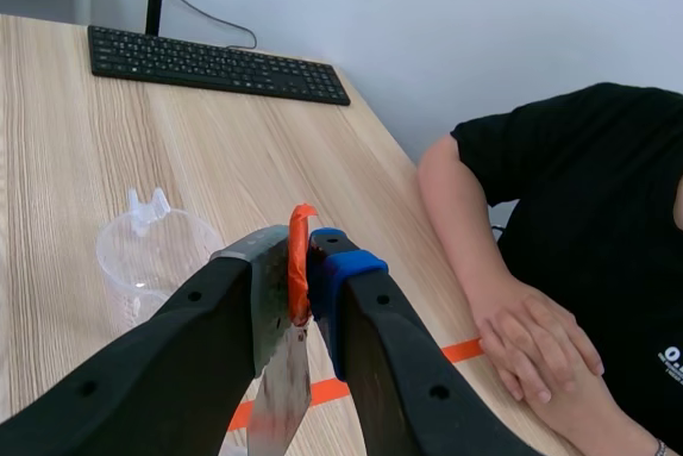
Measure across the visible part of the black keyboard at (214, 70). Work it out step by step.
True span: about 41.1 cm
Endpoints: (89, 50), (344, 91)
Span in the image = sqrt((344 - 89)^2 + (91 - 50)^2) = 258 px
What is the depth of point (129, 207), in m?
0.498
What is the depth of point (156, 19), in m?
0.798
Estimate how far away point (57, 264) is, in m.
0.421
